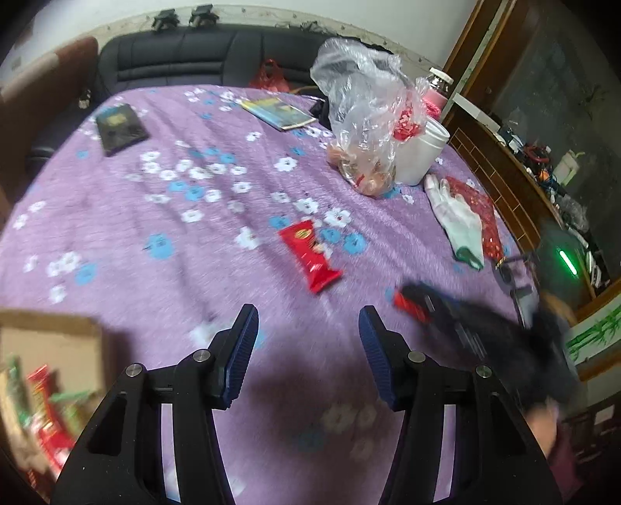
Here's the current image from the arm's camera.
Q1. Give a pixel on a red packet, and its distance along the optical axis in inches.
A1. (485, 217), 13.5 inches

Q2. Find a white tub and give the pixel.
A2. (422, 156)

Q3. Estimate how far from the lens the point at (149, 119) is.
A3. 10.9 inches.

